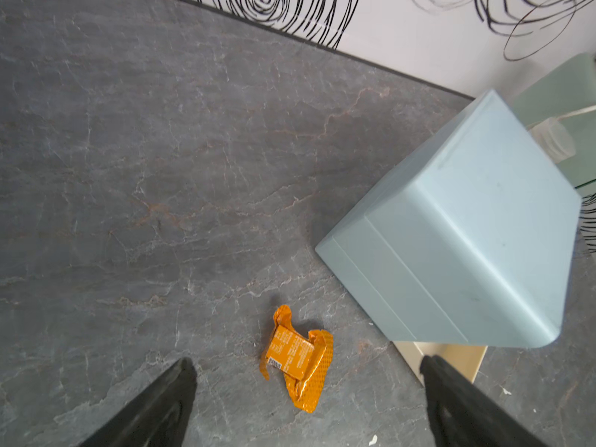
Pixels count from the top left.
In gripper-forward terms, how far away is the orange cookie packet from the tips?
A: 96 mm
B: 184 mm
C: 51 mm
A

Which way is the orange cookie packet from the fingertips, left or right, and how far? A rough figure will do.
left 6 mm

